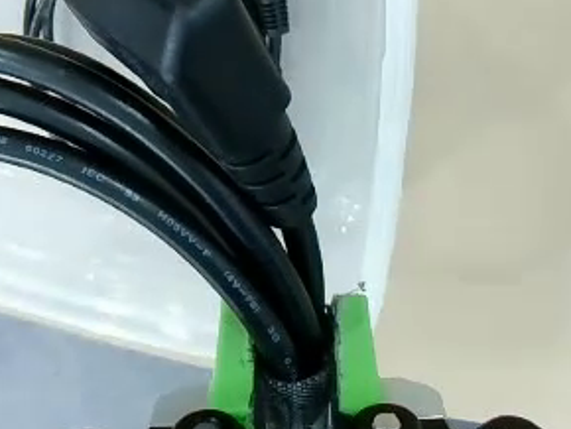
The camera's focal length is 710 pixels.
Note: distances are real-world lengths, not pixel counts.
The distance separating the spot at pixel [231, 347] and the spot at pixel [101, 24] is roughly 6 cm.
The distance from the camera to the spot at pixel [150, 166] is 12 cm.
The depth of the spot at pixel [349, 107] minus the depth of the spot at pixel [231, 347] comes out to 24 cm.
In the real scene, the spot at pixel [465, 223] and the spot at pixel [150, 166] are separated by 30 cm, point to point.
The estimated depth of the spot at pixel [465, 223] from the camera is 39 cm.
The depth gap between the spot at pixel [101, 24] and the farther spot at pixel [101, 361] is 169 cm.
